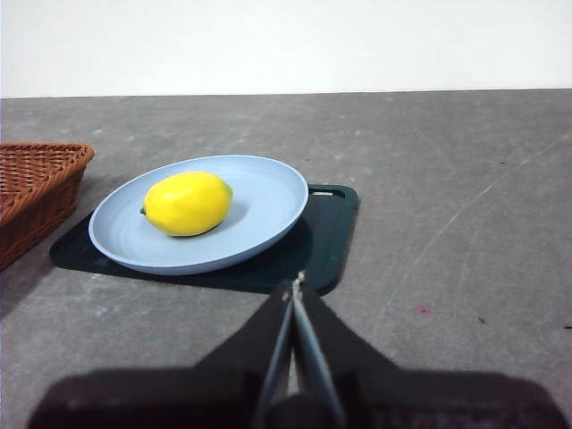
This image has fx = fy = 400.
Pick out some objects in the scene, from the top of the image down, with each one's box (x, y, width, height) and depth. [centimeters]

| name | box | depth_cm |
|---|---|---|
| brown wicker basket | [0, 142, 94, 128] | 36.8 |
| light blue plate | [88, 155, 220, 120] | 40.8 |
| yellow lemon | [141, 171, 91, 65] | 34.0 |
| dark green tray | [50, 185, 308, 110] | 34.9 |

